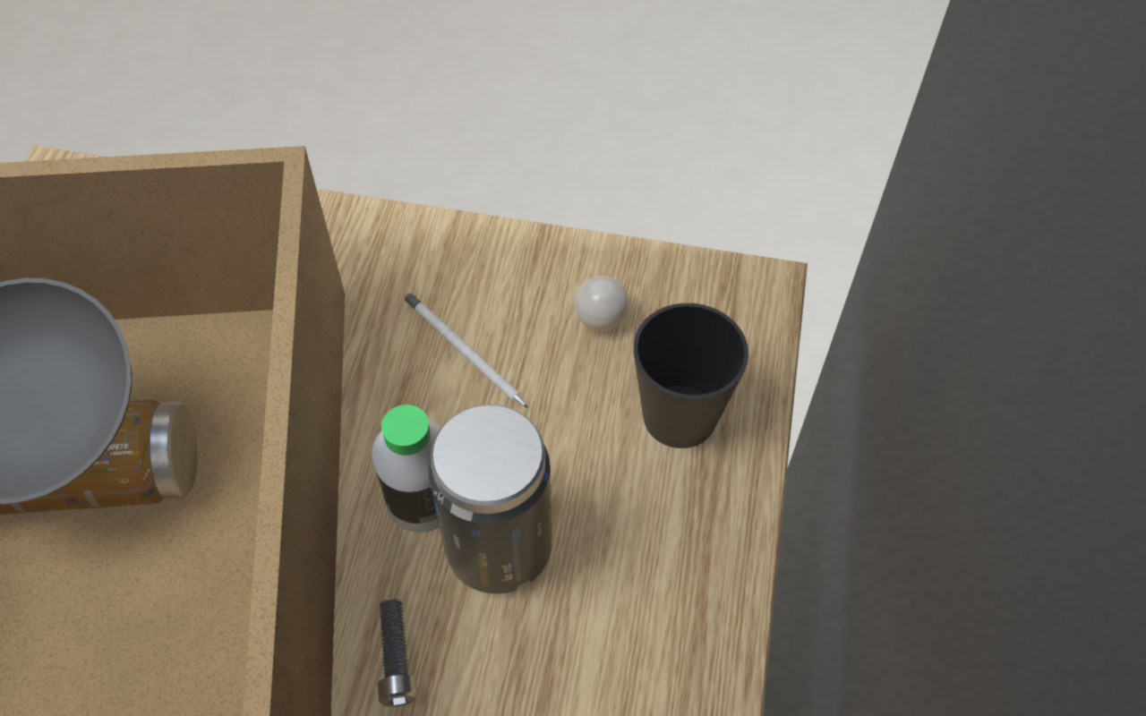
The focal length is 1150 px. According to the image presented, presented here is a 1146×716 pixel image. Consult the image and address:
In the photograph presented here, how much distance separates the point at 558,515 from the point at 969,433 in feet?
1.225

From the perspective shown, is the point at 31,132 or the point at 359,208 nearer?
the point at 359,208

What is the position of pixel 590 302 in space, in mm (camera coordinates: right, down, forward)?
(13, -42, 874)

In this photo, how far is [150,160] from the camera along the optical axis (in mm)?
773

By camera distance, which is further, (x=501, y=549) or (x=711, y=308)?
(x=711, y=308)

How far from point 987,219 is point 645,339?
1.028ft

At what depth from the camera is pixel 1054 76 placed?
0.460 m

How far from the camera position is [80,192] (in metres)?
0.782

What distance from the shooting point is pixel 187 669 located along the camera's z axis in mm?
752

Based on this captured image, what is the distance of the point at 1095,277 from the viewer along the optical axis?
374 millimetres

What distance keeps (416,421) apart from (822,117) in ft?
5.593

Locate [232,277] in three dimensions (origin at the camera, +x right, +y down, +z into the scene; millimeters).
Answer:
(-259, -61, 873)

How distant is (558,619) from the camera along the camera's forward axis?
77.5 cm

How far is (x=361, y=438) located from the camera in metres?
0.850

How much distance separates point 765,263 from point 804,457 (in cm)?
24.8

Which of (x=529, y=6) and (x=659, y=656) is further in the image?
(x=529, y=6)

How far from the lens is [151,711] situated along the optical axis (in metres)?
0.736
